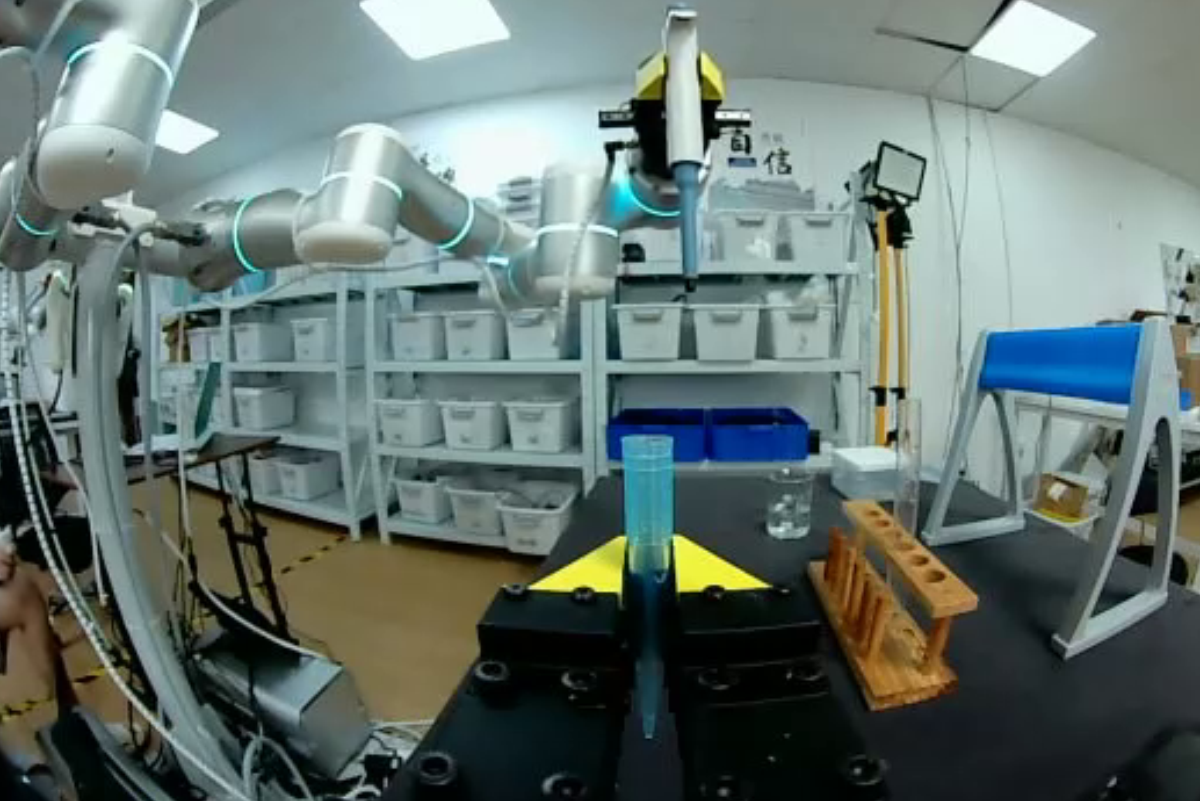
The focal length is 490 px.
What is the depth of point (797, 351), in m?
1.988
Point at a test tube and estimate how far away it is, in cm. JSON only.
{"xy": [646, 484], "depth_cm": 10.5}
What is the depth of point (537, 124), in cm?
265.5
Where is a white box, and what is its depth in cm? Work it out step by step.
Position in the image: (646, 326)
Endpoints: (618, 330), (681, 330)
Size in the image = 681 − 618 = 63 px
Real size ≈ 26.0 cm
Distance = focal length × real size / size in the image = 490 × 26.0 / 63 = 202.2 cm
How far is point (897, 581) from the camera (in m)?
0.371
